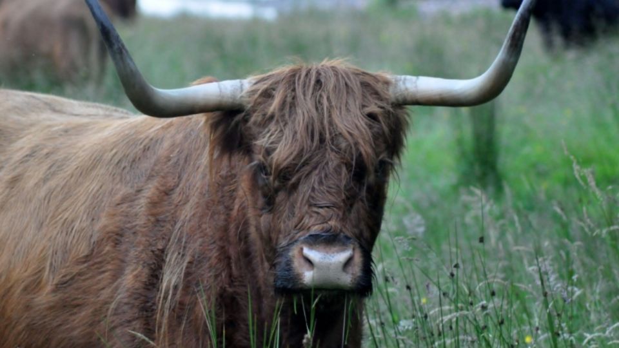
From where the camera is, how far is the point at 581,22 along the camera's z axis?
23906 mm

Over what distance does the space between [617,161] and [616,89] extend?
0.93 m

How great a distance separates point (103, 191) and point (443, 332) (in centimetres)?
177

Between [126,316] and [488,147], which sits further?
[488,147]

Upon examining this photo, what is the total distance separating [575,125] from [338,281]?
13.0m

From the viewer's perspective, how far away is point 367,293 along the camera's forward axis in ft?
23.6

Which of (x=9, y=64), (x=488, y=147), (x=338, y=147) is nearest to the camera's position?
(x=338, y=147)

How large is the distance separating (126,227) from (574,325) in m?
2.41

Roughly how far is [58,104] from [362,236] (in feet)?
13.7

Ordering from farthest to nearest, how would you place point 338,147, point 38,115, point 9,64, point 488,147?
point 9,64
point 488,147
point 38,115
point 338,147

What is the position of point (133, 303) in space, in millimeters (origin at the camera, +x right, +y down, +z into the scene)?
(-685, 506, 8070)

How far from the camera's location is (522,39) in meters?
7.30

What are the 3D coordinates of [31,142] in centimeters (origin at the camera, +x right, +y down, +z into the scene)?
(-136, -15, 1018)

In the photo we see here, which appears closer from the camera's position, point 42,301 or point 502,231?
point 42,301

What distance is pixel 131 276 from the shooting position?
8156 millimetres

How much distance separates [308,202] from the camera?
288 inches

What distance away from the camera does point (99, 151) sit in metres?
9.37

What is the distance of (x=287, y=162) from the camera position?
7453 mm

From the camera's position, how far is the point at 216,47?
87.4 ft

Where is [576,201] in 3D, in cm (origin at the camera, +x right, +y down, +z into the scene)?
(166, 17, 1287)

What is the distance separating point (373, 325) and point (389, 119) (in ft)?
8.84

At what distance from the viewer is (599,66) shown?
64.4ft

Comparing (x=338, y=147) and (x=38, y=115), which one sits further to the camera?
(x=38, y=115)
